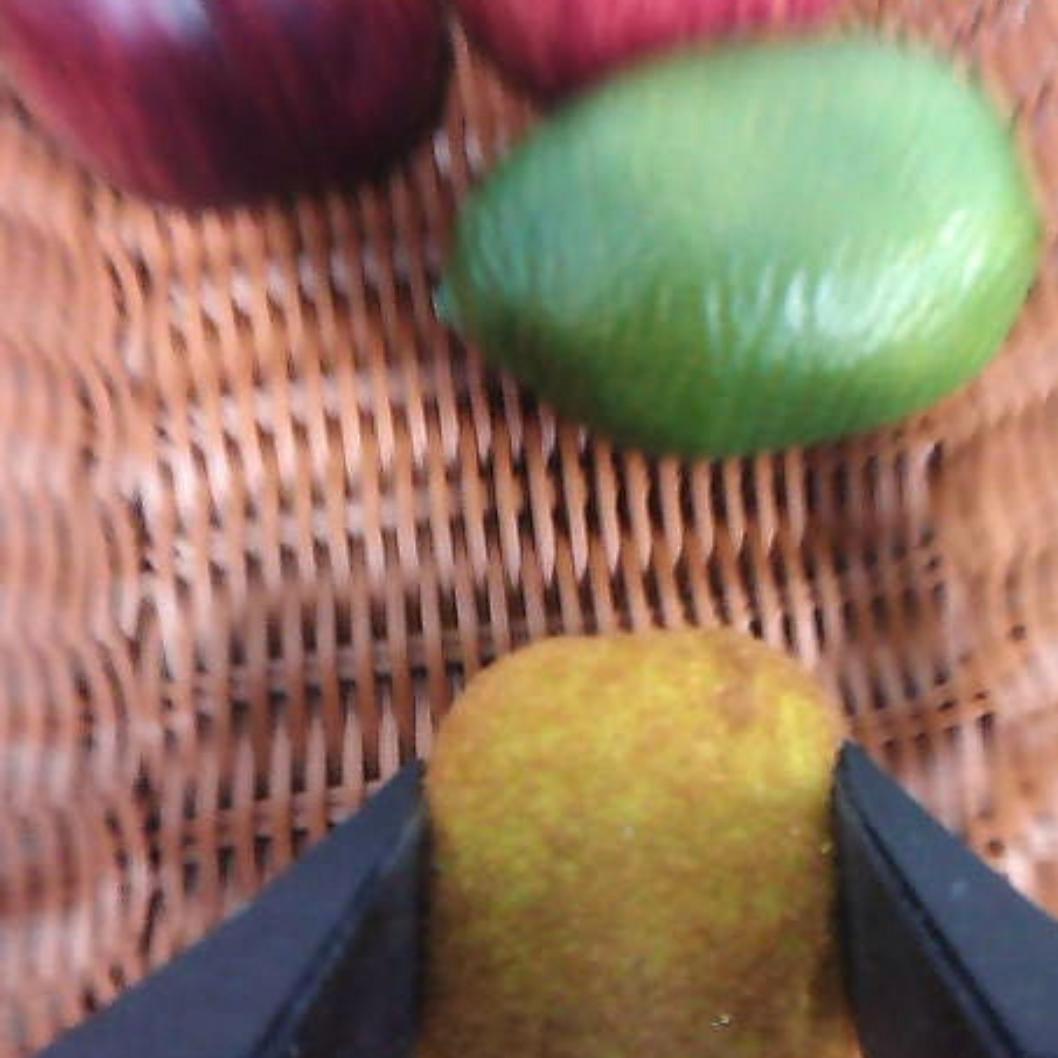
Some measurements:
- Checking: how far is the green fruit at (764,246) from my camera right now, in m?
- 0.134 m
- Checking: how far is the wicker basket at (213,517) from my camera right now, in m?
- 0.170 m
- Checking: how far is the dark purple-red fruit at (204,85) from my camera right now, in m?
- 0.141 m
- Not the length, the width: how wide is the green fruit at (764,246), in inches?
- 2.1 in
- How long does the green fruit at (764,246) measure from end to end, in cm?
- 8.2 cm
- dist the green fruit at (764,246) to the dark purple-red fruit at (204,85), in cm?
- 7.7 cm
